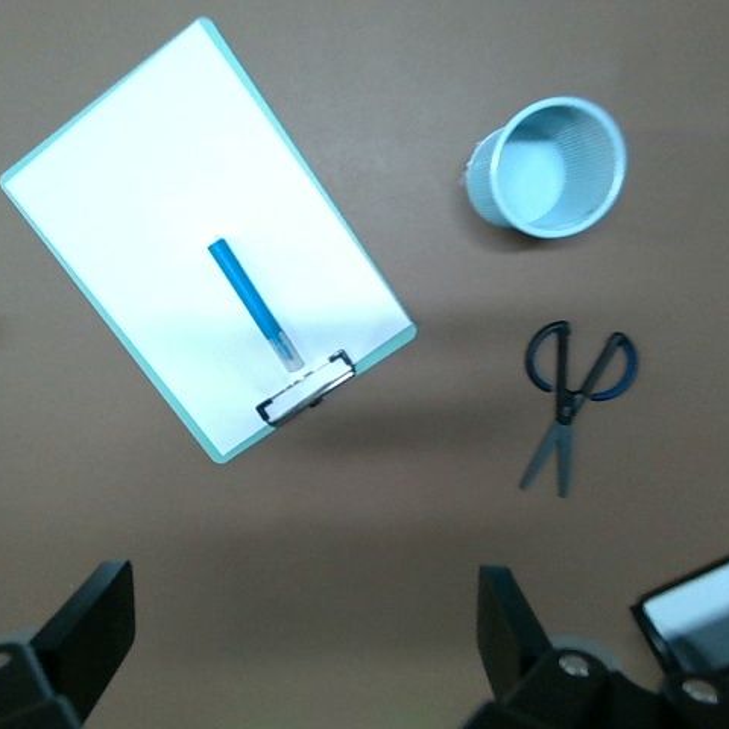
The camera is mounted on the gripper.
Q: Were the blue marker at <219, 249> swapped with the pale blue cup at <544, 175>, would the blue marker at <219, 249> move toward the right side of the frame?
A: yes
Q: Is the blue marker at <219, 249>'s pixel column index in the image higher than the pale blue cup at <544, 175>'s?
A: no
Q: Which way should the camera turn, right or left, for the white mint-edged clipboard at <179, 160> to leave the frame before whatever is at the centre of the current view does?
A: right
